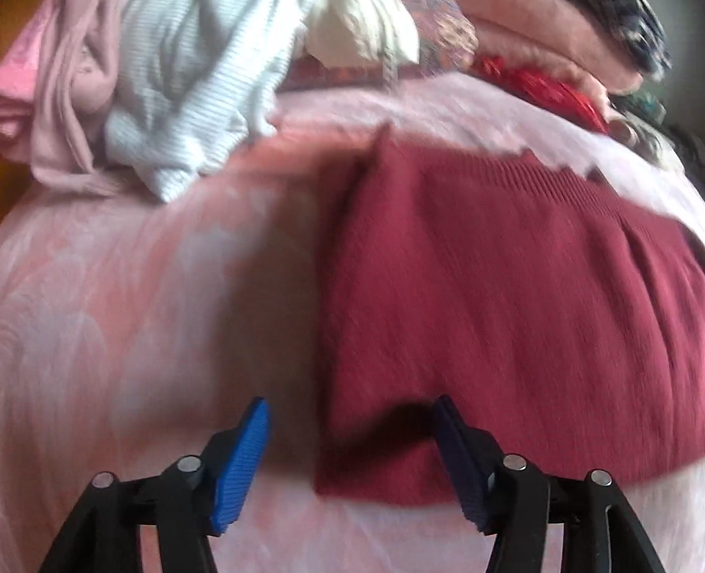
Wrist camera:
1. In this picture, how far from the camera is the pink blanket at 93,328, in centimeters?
17 cm
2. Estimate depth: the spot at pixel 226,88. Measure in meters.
0.21 m
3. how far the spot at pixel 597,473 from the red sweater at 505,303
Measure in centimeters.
11 cm
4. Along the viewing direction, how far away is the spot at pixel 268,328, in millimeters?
178 mm
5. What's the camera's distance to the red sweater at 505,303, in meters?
0.16 m
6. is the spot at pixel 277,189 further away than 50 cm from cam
No
